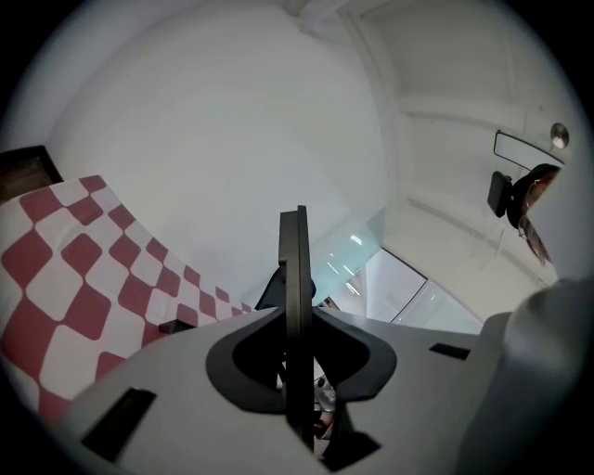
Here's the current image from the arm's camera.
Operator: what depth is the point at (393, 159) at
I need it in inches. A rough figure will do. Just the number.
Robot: 63
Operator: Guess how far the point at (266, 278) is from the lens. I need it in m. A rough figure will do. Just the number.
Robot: 1.34
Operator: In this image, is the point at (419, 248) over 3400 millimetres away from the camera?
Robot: nope
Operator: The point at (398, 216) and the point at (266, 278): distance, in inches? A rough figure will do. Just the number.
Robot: 103
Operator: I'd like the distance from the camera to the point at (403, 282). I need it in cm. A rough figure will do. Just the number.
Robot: 209
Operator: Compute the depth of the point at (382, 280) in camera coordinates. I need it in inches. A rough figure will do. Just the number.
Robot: 105
